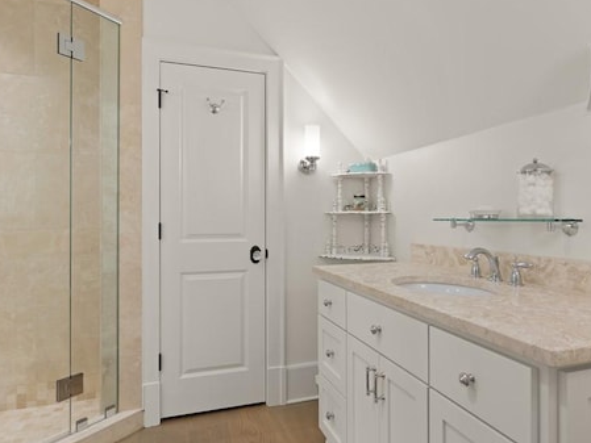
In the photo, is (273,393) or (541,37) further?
(273,393)

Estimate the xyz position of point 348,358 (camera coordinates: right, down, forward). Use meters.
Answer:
(0.22, 0.57, 1.78)

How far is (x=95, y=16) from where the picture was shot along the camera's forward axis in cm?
236

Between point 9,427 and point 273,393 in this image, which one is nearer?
point 9,427

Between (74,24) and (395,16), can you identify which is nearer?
(395,16)

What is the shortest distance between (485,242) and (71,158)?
7.18 feet

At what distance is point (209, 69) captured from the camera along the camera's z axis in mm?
2594

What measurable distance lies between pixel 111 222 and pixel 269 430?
1443 mm

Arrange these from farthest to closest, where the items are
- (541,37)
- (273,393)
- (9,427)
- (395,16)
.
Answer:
(273,393)
(9,427)
(395,16)
(541,37)

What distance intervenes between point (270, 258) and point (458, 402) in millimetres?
1703

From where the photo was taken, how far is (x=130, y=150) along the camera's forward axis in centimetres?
245

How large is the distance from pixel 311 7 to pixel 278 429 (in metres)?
2.24

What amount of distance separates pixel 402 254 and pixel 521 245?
3.03 feet

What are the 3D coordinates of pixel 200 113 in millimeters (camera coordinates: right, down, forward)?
(-558, -642, 2572)

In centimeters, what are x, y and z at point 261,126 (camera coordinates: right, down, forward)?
(-21, -59, 268)

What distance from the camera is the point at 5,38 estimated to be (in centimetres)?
243

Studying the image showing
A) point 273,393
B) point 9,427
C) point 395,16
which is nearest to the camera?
point 395,16

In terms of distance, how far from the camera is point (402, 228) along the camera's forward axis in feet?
8.33

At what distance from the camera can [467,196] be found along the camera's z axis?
1.96 m

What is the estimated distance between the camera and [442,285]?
1849 millimetres

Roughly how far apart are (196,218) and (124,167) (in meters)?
0.48

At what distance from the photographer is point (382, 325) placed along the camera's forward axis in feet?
4.92

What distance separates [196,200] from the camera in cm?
257
